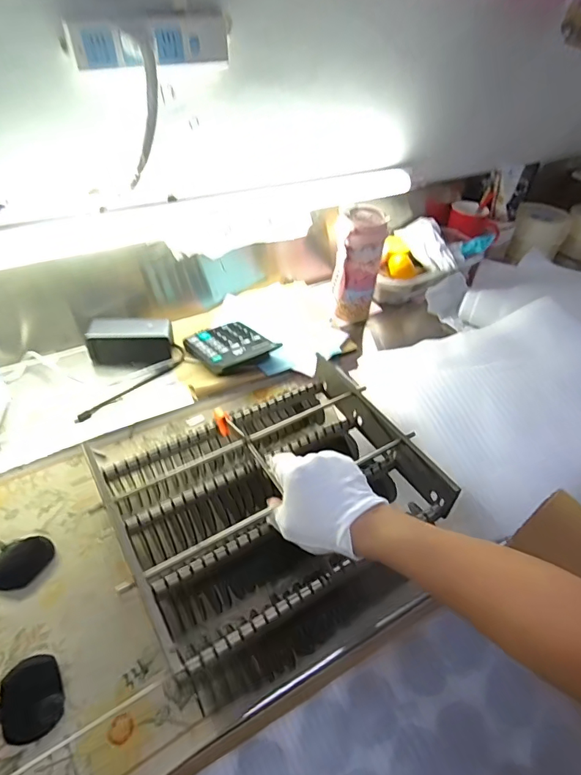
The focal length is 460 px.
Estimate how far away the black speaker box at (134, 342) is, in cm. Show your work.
Endpoints: (85, 341), (173, 341)
Real span ~ 14.3 cm
Span in pixels = 173 - 85 = 88 px
Distance from the camera = focal length * real span / span in pixels = 460 * 14.3 / 88 = 74.8 cm
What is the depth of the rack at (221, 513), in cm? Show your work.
Endpoints: (145, 607), (452, 481)
Real span ~ 36.6 cm
Span in pixels = sqrt((452 - 145)**2 + (607 - 481)**2) = 332 px
Distance from the camera = focal length * real span / span in pixels = 460 * 36.6 / 332 = 50.7 cm
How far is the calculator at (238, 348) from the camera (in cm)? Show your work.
Endpoints: (183, 341), (280, 346)
Real span ~ 16.3 cm
Span in pixels = sqrt((280 - 183)**2 + (346 - 341)**2) = 97 px
Distance from the camera = focal length * real span / span in pixels = 460 * 16.3 / 97 = 77.3 cm
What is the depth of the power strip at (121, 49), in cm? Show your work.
Endpoints: (67, 45), (228, 36)
Real span ~ 19.8 cm
Span in pixels = sqrt((228 - 67)**2 + (45 - 36)**2) = 161 px
Distance from the camera = focal length * real span / span in pixels = 460 * 19.8 / 161 = 56.6 cm
